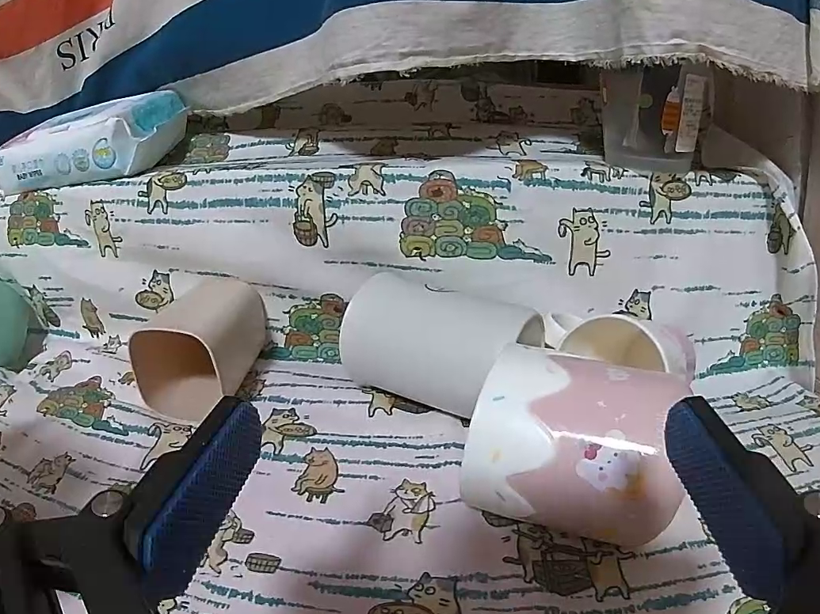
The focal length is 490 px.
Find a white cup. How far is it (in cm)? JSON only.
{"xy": [423, 344], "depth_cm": 28.5}
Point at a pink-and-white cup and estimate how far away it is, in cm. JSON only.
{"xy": [564, 444], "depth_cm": 17.9}
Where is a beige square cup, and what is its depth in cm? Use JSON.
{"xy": [172, 373], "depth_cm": 30.6}
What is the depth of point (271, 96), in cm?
37.6
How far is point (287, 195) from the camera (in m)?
0.335
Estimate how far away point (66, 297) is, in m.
0.343
